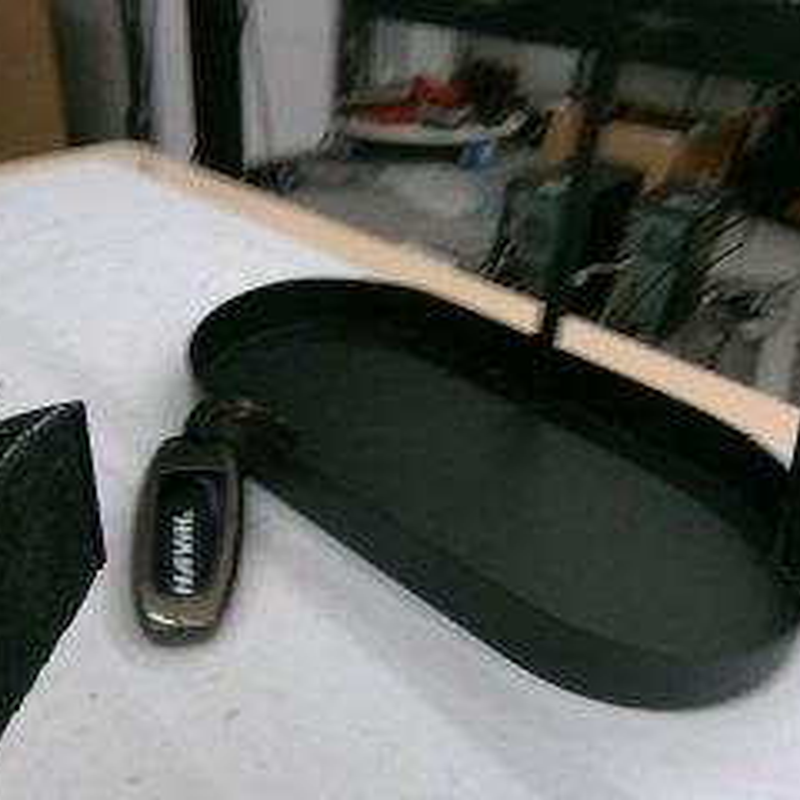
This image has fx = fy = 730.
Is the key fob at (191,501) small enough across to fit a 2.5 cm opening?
nope
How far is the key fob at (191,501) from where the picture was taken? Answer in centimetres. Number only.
27.9
